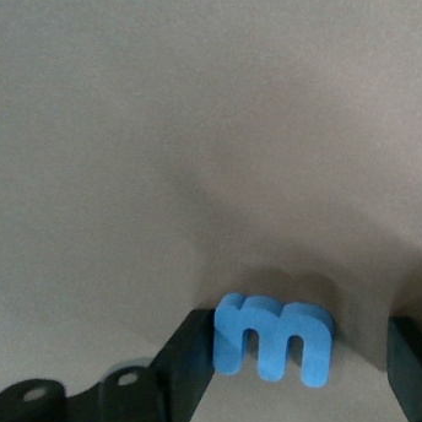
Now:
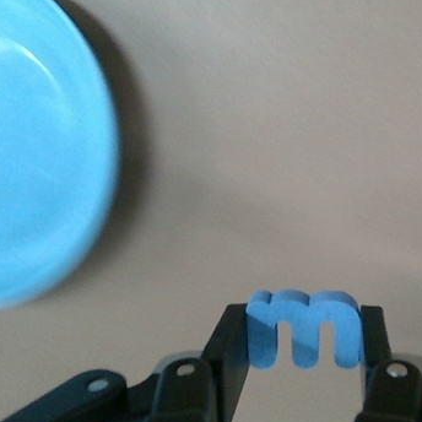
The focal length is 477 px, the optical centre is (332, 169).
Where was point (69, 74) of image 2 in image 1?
out of view
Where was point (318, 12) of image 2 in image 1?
out of view
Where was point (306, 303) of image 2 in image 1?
moved
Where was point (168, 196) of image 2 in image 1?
out of view
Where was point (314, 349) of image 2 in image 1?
moved
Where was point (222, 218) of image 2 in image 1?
out of view
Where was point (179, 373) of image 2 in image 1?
on the gripper
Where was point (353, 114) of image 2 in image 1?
out of view
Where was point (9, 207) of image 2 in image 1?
out of view
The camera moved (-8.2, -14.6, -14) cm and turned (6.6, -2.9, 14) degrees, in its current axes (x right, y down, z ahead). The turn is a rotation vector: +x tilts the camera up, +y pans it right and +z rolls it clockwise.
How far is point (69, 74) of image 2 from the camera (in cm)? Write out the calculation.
Same point in image 1: out of view, so can't triangulate
Depth ≈ 27.1 cm
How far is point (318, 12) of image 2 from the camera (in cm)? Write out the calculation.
Same point in image 1: out of view, so can't triangulate
Depth ≈ 26.0 cm
